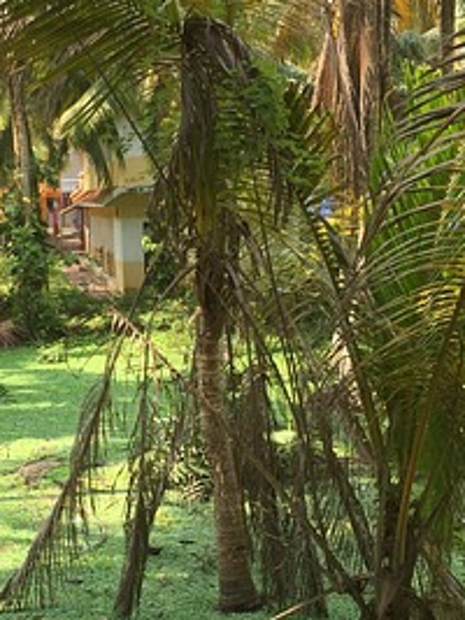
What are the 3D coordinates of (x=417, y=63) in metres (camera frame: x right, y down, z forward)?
(0.63, -0.84, 3.96)

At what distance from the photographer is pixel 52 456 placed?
9070 mm

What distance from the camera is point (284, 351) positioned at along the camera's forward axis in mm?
4008

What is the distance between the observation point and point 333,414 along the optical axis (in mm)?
3893

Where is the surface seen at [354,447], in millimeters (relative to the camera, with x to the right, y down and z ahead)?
(438, 499, 4016)

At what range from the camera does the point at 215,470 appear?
519 cm

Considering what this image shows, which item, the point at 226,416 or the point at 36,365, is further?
the point at 36,365

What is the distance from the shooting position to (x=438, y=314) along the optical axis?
328 centimetres

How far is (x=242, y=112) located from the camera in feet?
11.9

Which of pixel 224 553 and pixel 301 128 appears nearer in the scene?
pixel 301 128

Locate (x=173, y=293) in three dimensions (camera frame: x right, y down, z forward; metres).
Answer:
(-0.27, -0.07, 5.08)

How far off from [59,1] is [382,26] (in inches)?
266

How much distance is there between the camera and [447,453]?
3.47 m

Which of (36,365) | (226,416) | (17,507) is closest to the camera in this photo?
(226,416)

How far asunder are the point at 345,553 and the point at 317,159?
158 centimetres

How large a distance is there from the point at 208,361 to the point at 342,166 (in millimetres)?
1047

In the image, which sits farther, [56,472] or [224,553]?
[56,472]

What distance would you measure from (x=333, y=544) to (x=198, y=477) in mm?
2581

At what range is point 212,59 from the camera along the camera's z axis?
3673 millimetres

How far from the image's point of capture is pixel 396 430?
352 cm

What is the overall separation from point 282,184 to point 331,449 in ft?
2.90

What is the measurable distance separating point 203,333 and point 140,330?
0.93ft

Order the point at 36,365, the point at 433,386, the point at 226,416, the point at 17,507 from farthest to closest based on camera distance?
the point at 36,365
the point at 17,507
the point at 226,416
the point at 433,386
